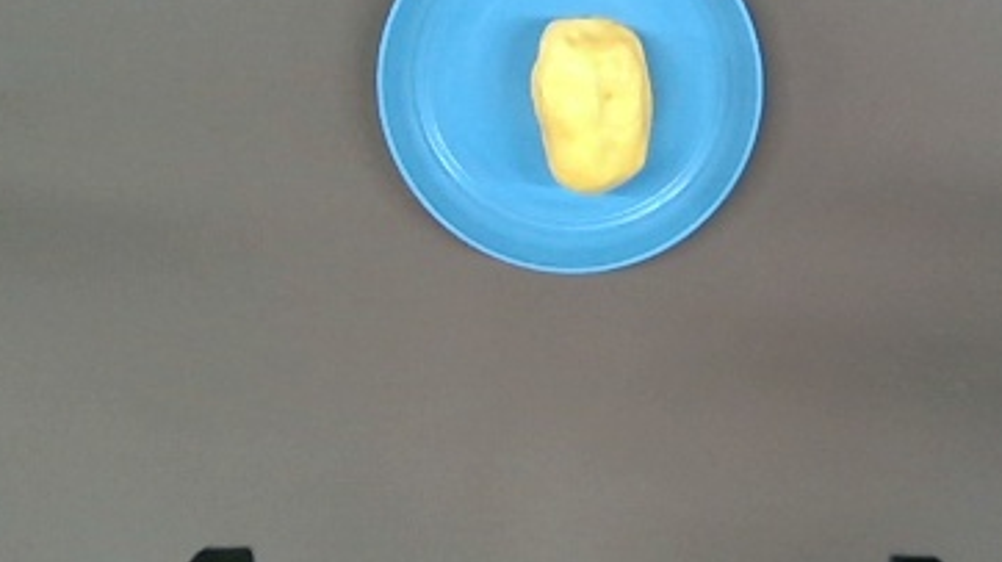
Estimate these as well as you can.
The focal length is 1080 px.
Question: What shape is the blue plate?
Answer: The blue plate is round.

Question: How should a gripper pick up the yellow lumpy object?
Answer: Close the fingers gently on its two longer sides, across its narrower direction, and lift it straight up.

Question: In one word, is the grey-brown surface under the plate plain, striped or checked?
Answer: Plain

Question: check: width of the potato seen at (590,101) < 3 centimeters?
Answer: No.

